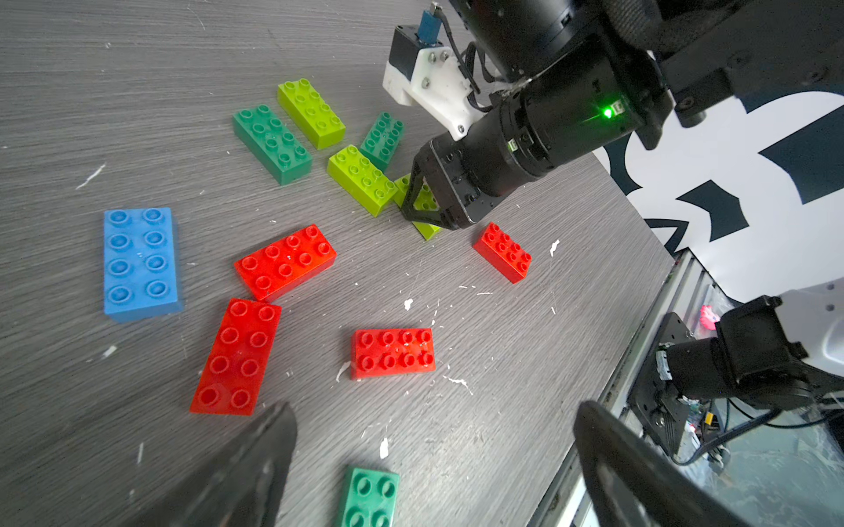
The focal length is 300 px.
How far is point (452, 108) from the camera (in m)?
0.226
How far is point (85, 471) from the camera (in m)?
0.149
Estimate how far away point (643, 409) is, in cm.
33.7
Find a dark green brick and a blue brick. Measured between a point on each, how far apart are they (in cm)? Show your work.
Dark green brick: at (370, 496), depth ≈ 18.1 cm
Blue brick: at (140, 261), depth ≈ 17.8 cm
Difference across the image ≈ 19.4 cm
Depth difference = 18.1 - 17.8 = 0.3 cm
Distance = √(difference across the image² + depth difference²) = √(19.4² + 0.3²) = 19.4 cm
